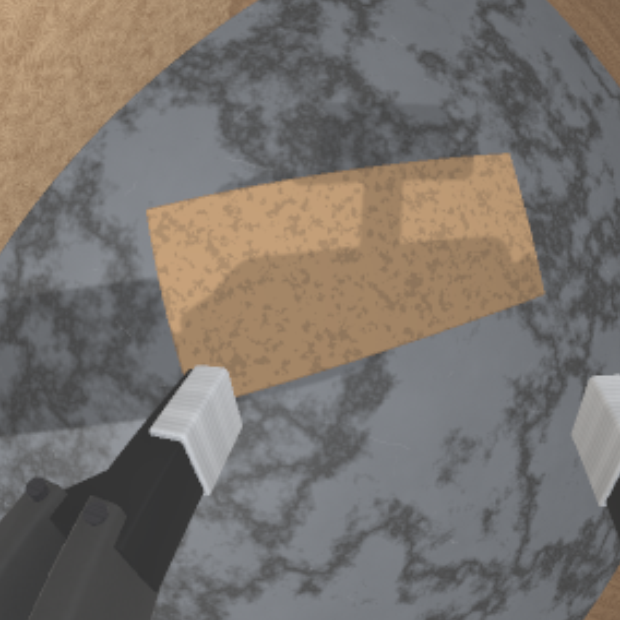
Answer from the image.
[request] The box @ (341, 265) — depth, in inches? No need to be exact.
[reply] 7 in.
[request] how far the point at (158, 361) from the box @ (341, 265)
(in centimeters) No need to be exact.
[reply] 14 cm.
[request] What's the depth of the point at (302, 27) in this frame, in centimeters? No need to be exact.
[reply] 26 cm.
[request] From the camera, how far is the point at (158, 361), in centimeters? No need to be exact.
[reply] 24 cm.
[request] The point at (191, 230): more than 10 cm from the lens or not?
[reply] Yes.
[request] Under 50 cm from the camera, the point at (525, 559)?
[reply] Yes.
